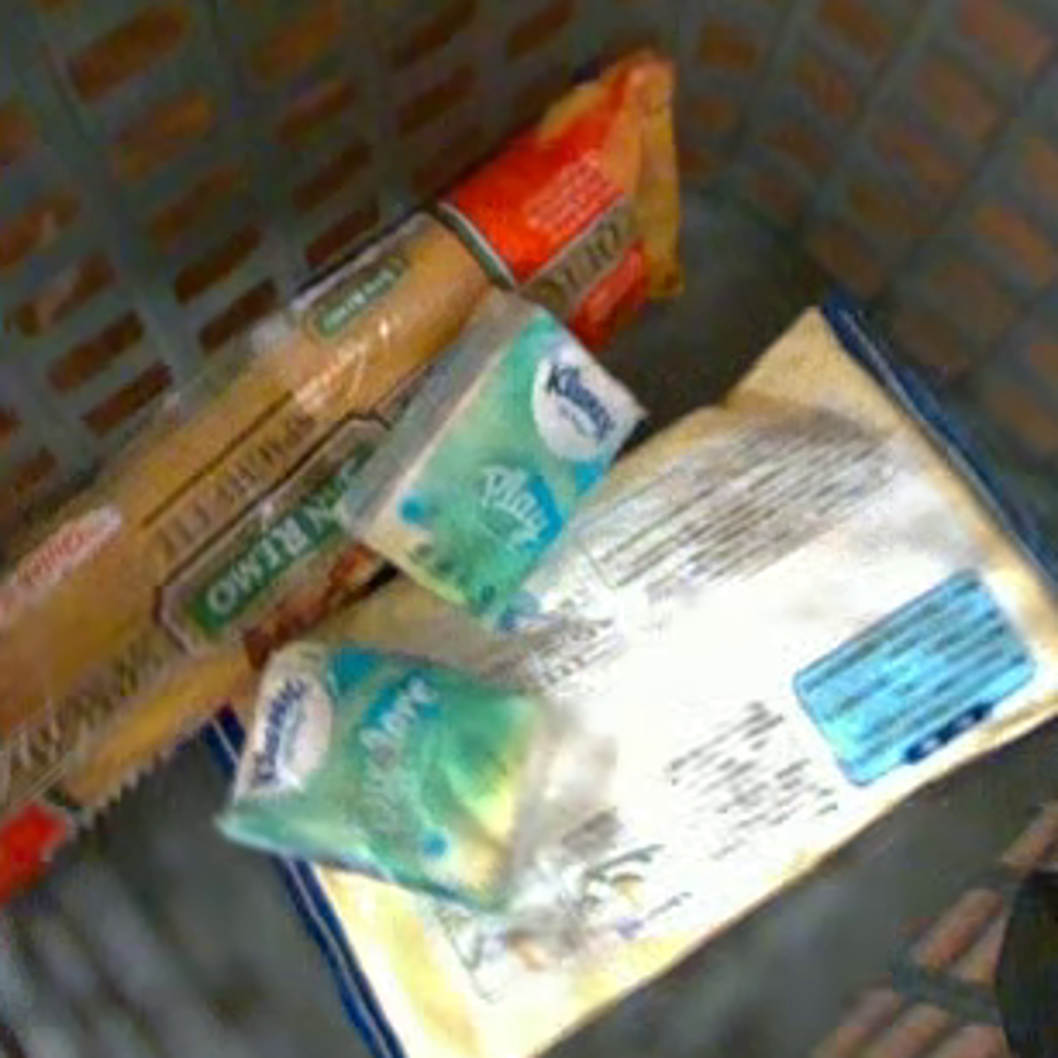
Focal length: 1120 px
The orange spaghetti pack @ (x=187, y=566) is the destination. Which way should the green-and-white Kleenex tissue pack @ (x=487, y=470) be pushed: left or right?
Left.
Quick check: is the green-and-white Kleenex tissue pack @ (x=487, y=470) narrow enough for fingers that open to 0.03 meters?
No.
